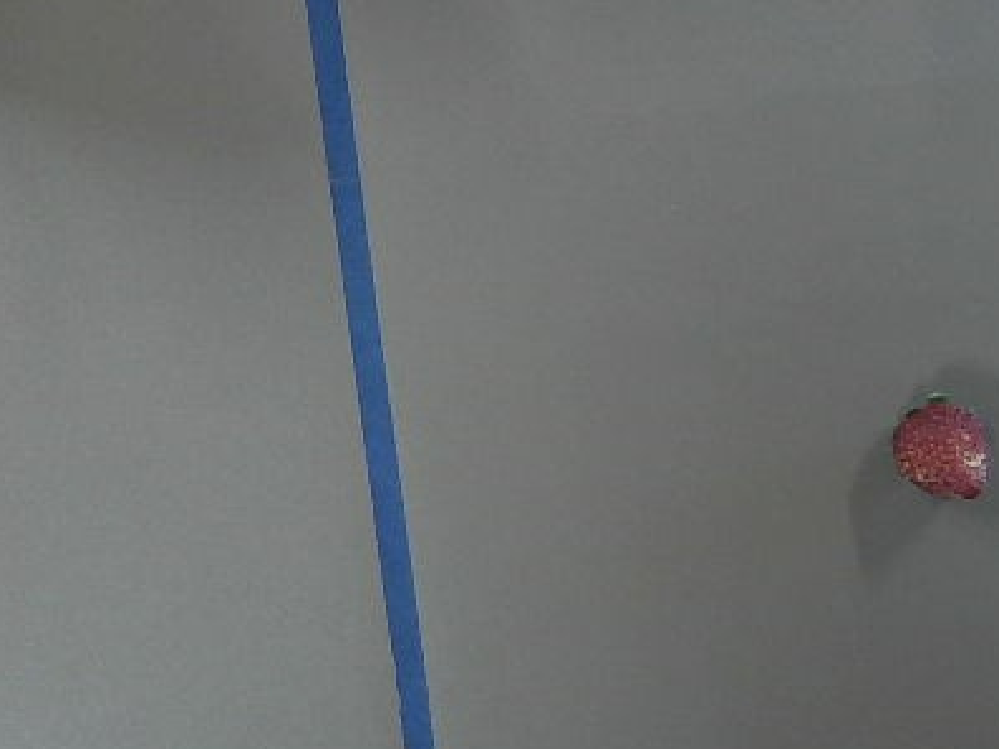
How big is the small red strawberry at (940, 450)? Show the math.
Actual span ≈ 3.2 cm
Edge pixels: (940, 397), (940, 495)
Span in the image = 495 − 397 = 98 px
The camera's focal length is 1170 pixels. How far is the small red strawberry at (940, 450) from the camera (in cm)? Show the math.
Depth = focal length × actual span / span in the image = 1170 × 3.2 / 98 = 38.2 cm
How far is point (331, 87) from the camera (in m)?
0.376
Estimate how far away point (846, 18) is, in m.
0.395
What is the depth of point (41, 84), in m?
0.366
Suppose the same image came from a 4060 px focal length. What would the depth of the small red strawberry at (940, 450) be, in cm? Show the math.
Depth = focal length × actual span / span in the image = 4060 × 3.2 / 98 = 132.6 cm
